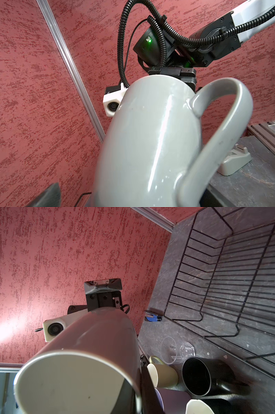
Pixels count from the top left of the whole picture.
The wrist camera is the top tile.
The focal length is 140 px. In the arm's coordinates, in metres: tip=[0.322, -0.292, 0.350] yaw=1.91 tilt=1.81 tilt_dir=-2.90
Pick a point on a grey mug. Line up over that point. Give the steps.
Grey mug: pixel (146, 147)
Where the gripper would land: (127, 191)
Error right in the image ~ 0.023 m
Error up in the image ~ -0.008 m (as if seen from straight overhead; perspective puts the point's pixel above the landing spot)
Image right, in the arm's axes = (cos(yaw), sin(yaw)) = (cos(1.91), sin(1.91)) = (-0.333, 0.943)
Image up, in the arm's axes = (-sin(yaw), cos(yaw)) = (-0.943, -0.333)
Move = error right * image right + error up * image up = 0.023 * (-0.333, 0.943) + (-0.008) * (-0.943, -0.333) = (0.000, 0.024) m
Goal = tip + move = (0.322, -0.292) + (0.000, 0.024) = (0.322, -0.268) m
Length of the move = sqrt(0.000**2 + 0.024**2) = 0.024 m
Lined up already (within 0.02 m)? 0.024 >= 0.02, so no
